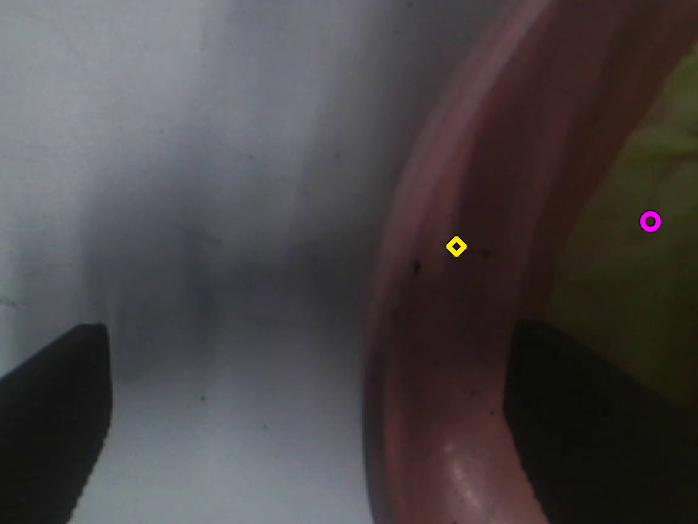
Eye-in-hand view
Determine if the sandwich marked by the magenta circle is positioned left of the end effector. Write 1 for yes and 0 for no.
0
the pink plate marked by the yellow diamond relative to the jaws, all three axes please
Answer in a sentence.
That's 2.9 centimetres right, 2.3 centimetres up and 0.7 centimetres forward.
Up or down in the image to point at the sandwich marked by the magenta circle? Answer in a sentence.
Head up to aim at the sandwich marked by the magenta circle.
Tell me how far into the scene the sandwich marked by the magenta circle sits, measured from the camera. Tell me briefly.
11.3 centimetres.
